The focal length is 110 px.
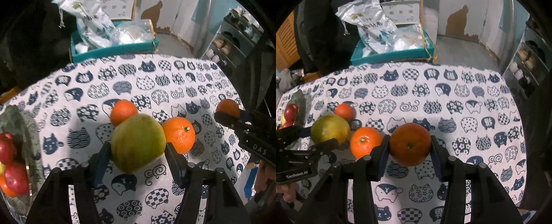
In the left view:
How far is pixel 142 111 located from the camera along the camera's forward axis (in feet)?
0.65

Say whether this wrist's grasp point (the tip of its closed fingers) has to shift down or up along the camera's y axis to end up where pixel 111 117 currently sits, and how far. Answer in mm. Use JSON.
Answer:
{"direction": "up", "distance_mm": 33}

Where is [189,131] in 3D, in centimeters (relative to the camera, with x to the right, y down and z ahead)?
(7.9, 2.4, 14.4)

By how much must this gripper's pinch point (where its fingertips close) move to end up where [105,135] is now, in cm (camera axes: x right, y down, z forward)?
(-5.1, -0.3, 3.3)

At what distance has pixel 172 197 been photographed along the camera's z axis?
0.13 m

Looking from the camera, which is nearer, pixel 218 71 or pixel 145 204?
pixel 145 204

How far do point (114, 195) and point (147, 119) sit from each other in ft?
0.41

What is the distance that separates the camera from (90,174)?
0.06 metres

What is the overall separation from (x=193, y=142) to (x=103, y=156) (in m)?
0.14

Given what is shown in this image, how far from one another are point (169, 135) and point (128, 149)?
78 mm

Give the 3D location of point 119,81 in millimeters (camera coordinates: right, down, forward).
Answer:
(-36, -75, 216)

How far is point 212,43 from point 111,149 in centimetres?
122.7

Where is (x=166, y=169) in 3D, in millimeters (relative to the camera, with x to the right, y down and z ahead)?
(50, 93, 162)

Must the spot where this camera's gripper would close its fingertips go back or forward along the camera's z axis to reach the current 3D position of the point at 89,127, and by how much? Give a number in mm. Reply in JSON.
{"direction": "forward", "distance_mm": 30}

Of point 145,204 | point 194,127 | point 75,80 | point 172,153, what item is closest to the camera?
point 172,153

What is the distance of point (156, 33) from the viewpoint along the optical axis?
1.25 meters

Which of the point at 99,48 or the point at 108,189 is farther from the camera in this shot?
the point at 99,48

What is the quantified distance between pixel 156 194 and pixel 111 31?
1.708ft

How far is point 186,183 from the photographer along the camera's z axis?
5.5 cm

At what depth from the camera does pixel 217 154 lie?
18.0cm

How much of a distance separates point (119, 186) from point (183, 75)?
11.94 inches

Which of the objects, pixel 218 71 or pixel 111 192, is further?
pixel 218 71

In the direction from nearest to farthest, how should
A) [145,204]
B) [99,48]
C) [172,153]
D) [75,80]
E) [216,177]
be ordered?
[216,177] < [172,153] < [145,204] < [75,80] < [99,48]

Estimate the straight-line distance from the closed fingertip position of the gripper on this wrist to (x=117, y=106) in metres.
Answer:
0.06

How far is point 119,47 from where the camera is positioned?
1.027 ft

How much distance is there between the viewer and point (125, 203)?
121 mm

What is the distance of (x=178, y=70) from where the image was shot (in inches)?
10.43
